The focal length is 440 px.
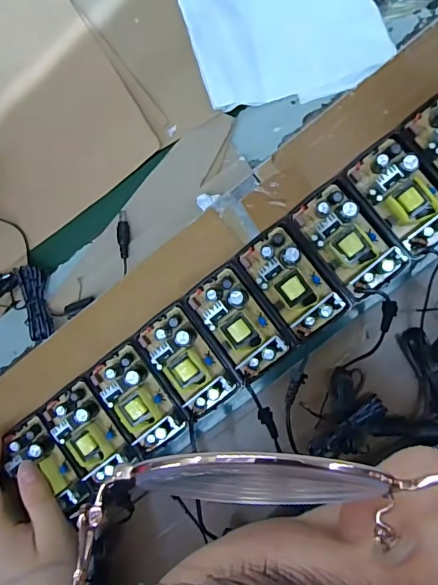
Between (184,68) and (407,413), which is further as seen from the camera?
(184,68)

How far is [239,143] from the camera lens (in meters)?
0.380

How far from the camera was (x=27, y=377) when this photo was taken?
0.356 meters

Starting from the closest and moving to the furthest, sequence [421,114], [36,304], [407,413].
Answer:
[421,114]
[407,413]
[36,304]

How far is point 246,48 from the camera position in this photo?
0.368 m

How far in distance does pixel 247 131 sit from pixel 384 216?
0.144 meters

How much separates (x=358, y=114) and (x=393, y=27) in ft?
0.353

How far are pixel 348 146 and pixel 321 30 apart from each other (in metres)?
0.118

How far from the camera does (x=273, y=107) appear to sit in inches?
14.85

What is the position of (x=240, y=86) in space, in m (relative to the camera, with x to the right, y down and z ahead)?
(0.018, -0.172, 0.368)

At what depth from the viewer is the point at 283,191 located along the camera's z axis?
1.075 feet

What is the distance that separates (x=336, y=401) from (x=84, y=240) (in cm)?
26.7

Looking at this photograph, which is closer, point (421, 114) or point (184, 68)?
point (421, 114)

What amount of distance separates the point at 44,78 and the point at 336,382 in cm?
36.2

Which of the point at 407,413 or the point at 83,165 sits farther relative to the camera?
the point at 83,165

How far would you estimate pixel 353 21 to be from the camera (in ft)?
1.168

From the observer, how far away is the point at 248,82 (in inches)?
14.53

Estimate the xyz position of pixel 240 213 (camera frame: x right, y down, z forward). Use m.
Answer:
(0.017, -0.060, 0.335)

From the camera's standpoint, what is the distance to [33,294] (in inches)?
15.55

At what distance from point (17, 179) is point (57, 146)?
48 mm

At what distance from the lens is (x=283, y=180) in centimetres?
32.6

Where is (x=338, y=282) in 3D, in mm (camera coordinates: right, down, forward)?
(85, -7, 314)

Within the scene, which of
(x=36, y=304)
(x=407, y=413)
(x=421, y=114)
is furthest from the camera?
(x=36, y=304)
